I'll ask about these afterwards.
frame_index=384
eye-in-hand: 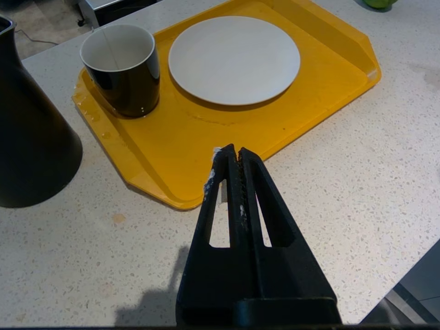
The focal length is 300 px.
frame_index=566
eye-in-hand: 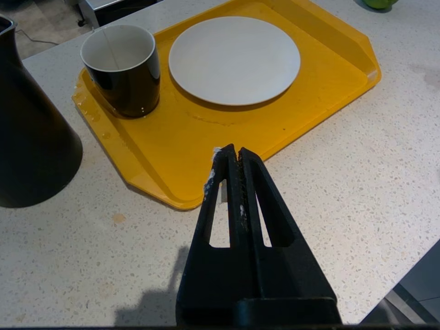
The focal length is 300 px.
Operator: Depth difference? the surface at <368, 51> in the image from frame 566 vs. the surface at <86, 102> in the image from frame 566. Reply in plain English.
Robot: How much farther the surface at <368, 51> in the image from frame 566 is than the surface at <86, 102> in the image from frame 566 from the camera: 0.078 m.
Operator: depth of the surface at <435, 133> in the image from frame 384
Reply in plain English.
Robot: From where the picture was taken, the surface at <435, 133> in the image from frame 384 is about 0.434 m away.
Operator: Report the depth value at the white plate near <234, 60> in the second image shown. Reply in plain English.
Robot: The image puts the white plate near <234, 60> in the second image shown at a depth of 0.494 m.
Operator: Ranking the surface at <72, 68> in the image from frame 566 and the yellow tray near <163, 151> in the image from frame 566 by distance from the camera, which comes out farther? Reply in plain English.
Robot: From the camera's viewpoint, the farther of the surface at <72, 68> in the image from frame 566 and the yellow tray near <163, 151> in the image from frame 566 is the surface at <72, 68> in the image from frame 566.
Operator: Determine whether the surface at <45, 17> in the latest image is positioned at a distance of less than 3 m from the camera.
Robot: Yes.
